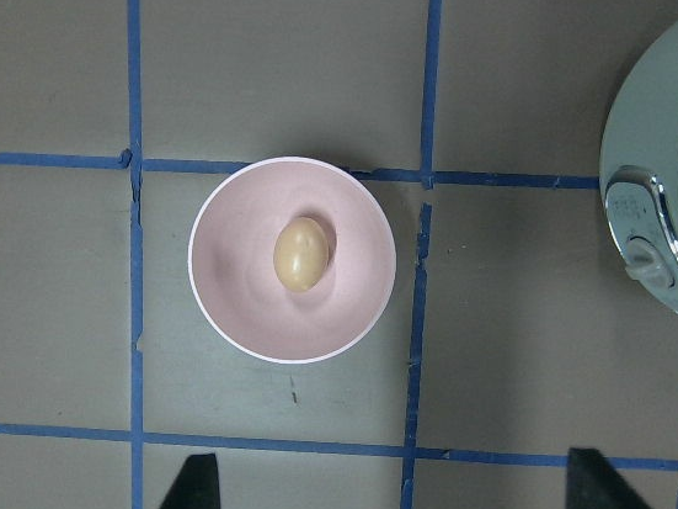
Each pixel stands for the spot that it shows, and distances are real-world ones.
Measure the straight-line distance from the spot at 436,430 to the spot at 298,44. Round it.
approx. 13in
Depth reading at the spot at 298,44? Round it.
approx. 18in
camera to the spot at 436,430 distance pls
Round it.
approx. 19in
